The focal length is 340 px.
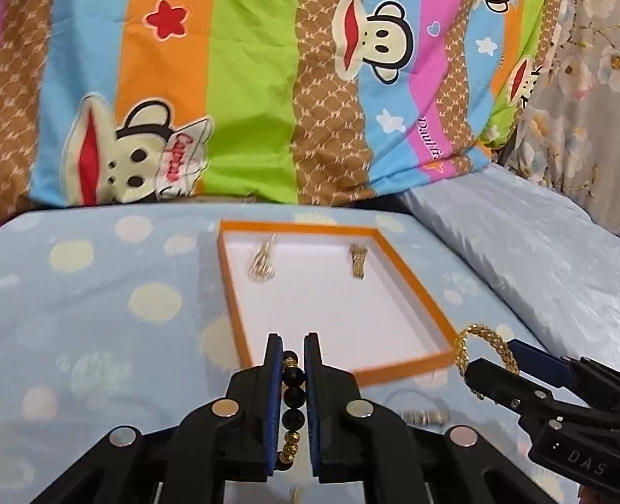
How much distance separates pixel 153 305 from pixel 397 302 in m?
0.259

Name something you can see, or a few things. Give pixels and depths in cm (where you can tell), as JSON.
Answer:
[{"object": "orange-rimmed white tray", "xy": [407, 367], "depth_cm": 27.3}, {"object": "black-and-gold bead bracelet", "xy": [293, 401]}, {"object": "striped monkey-print quilt", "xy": [237, 37], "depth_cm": 43.5}]

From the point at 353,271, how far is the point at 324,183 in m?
0.210

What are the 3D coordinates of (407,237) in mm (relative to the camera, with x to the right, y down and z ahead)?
(153, -23, 511)

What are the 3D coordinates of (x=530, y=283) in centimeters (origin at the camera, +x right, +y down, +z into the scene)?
(34.1, 4.8, 43.6)

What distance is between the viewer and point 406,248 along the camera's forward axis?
1.567ft

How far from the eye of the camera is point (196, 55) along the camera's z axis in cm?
40.6

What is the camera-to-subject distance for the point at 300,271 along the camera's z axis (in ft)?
1.218

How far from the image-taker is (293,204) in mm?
513

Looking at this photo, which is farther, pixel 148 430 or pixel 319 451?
pixel 148 430

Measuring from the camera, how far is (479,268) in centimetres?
46.5

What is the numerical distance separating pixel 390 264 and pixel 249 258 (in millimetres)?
172

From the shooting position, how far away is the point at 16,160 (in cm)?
30.5

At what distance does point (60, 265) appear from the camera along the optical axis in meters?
0.271

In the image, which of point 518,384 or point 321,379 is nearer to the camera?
point 321,379

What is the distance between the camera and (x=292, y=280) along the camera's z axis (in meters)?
0.357

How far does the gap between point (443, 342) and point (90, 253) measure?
380mm

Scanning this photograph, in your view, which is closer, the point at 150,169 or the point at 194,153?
the point at 150,169
